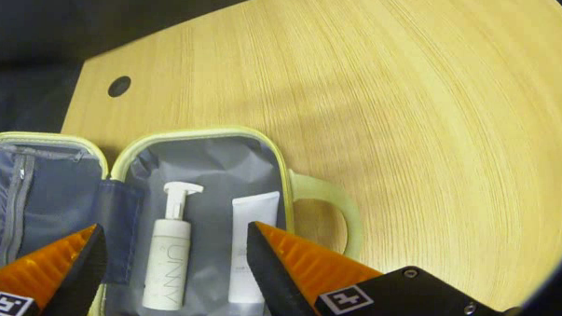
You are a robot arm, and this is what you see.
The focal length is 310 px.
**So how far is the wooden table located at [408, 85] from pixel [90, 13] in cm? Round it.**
57 cm

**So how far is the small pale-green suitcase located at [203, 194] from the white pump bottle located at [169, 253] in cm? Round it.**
9 cm

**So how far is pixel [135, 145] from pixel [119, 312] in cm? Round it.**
25 cm

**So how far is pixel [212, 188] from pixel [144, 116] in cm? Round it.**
22 cm

